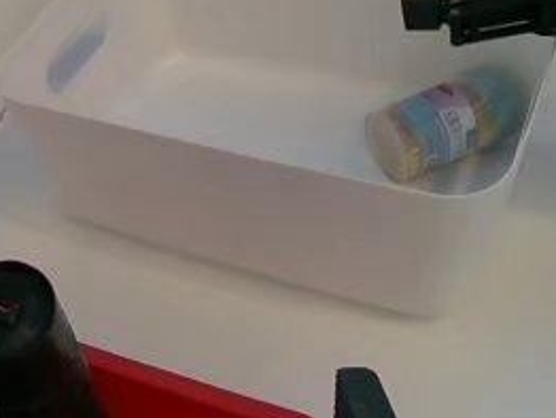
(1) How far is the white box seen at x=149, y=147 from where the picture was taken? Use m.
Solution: I'd say 0.448 m.
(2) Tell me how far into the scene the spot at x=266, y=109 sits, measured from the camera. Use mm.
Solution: Its depth is about 609 mm.
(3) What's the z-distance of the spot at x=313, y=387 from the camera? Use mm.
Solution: 462 mm or so.
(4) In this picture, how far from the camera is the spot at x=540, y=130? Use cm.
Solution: 58.2 cm.
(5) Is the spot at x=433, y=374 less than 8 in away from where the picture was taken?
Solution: No.
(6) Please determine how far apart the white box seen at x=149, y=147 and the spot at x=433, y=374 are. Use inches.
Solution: They're about 7.5 in apart.
